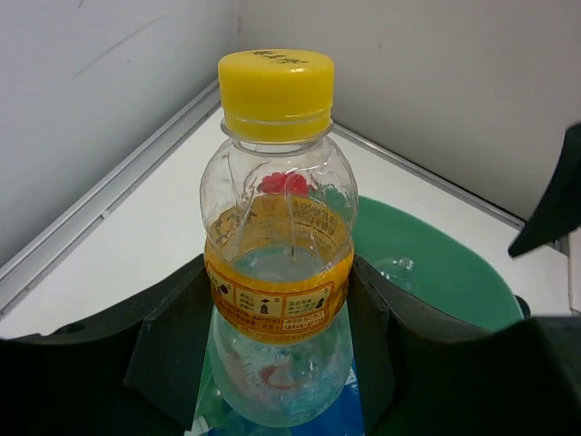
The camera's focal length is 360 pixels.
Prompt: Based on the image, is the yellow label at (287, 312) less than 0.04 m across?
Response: no

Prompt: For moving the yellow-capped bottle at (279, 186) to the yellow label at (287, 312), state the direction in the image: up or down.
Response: down

